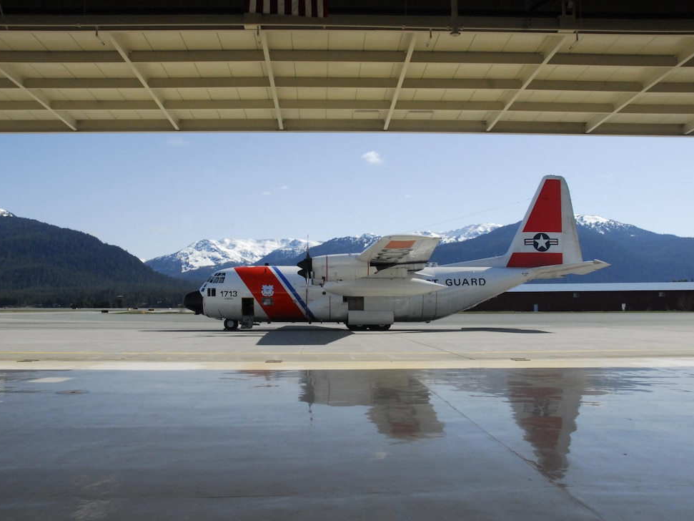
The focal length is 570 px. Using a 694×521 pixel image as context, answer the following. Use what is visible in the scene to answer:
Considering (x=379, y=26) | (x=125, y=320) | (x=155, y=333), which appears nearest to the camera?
(x=379, y=26)

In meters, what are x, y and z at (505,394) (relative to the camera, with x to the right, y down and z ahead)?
(2.55, 2.16, 9.29)

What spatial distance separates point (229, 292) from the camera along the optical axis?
29757 mm

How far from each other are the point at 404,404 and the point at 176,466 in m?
3.93

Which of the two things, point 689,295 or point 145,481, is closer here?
point 145,481

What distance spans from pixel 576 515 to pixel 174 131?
1145 centimetres

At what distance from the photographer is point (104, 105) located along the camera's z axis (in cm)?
1176

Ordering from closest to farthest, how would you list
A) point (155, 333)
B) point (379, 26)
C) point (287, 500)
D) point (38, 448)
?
point (287, 500) → point (38, 448) → point (379, 26) → point (155, 333)

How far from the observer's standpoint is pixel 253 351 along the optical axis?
1718 cm

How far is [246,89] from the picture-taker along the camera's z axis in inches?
435

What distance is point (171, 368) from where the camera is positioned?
1265 cm

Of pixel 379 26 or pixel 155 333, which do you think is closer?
pixel 379 26

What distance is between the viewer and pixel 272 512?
163 inches

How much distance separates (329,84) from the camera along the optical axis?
1091 cm

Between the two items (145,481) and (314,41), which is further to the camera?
(314,41)

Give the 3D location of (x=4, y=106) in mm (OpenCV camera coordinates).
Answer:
(-7073, -3166, 11641)

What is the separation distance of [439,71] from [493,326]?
2492cm

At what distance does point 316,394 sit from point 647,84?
828cm

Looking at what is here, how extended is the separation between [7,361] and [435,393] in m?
11.0

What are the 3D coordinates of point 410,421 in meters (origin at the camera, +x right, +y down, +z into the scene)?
(0.80, 2.02, 7.23)

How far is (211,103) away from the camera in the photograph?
465 inches

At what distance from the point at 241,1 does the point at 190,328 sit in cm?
2595

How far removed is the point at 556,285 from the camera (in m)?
78.3
